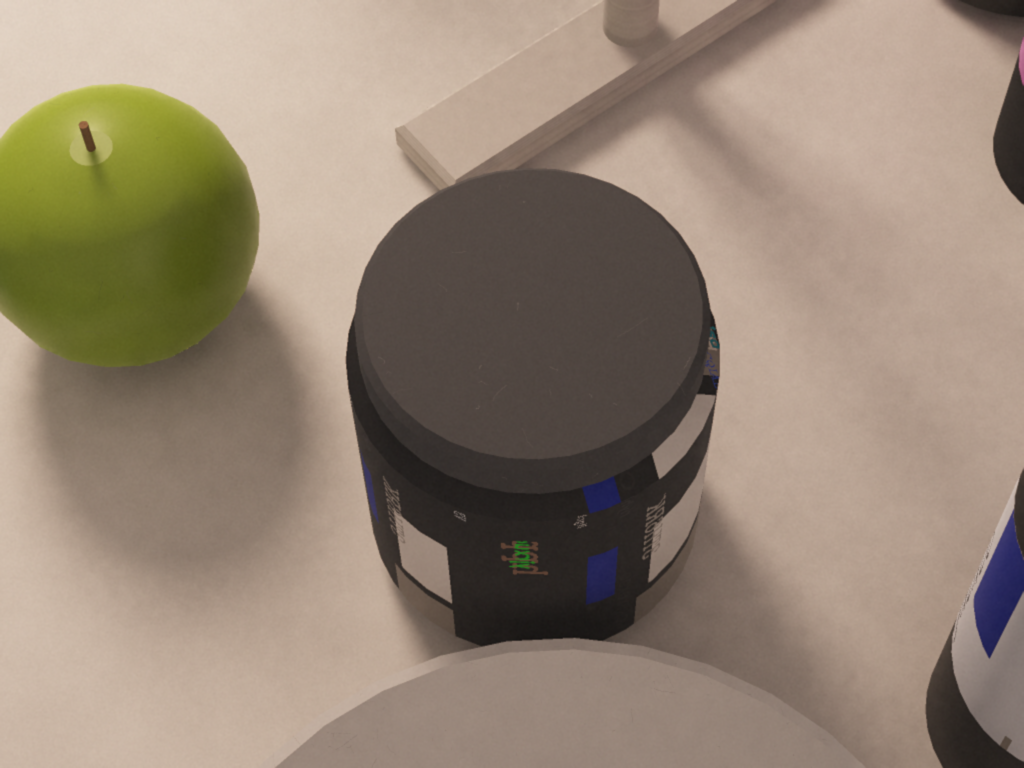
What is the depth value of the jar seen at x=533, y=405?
roughly 45.1 centimeters

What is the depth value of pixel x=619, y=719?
roughly 50.0 centimeters

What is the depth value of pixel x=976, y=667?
roughly 46.8 centimeters

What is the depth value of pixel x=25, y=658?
roughly 53.6 centimeters

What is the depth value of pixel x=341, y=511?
roughly 55.6 centimeters

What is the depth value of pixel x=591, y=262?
roughly 47.0 centimeters

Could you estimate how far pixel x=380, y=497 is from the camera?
roughly 49.4 centimeters

